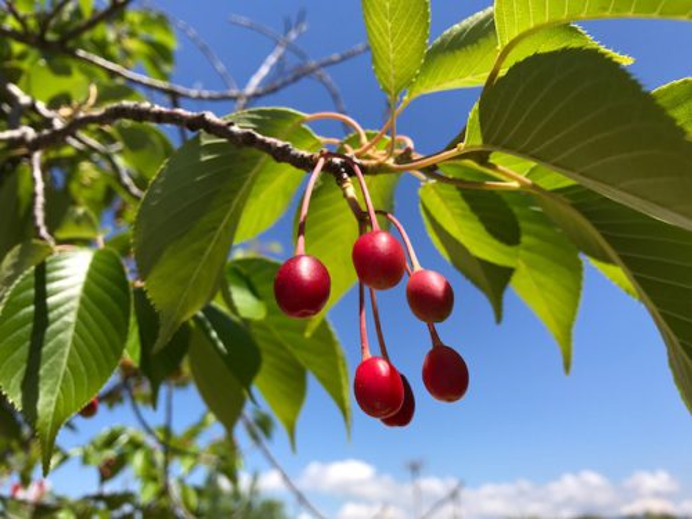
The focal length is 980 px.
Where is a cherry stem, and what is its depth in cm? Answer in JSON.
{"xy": [307, 205], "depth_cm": 19.2}
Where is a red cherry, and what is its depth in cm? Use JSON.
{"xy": [302, 287], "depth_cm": 16.0}
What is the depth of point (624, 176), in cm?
15.3
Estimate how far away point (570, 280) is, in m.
0.229
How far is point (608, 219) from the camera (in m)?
0.193
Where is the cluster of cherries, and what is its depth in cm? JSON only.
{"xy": [377, 277], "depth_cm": 16.1}
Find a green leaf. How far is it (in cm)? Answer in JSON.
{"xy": [206, 213], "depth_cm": 20.4}
